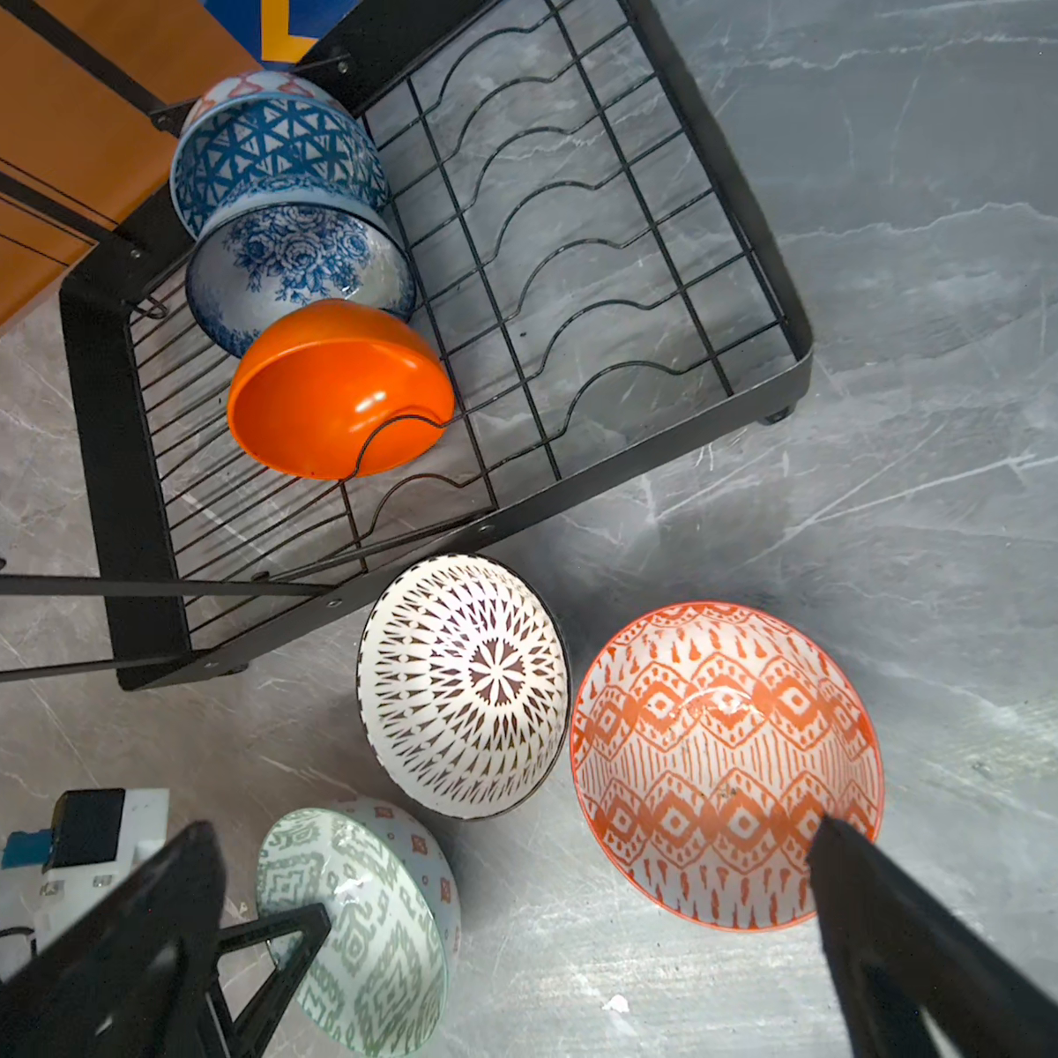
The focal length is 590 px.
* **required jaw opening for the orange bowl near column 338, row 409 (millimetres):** 109
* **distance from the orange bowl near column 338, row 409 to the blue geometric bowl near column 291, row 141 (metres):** 0.13
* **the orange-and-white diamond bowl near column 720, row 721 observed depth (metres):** 0.28
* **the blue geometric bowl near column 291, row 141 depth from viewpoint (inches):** 12
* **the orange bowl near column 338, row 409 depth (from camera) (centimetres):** 33
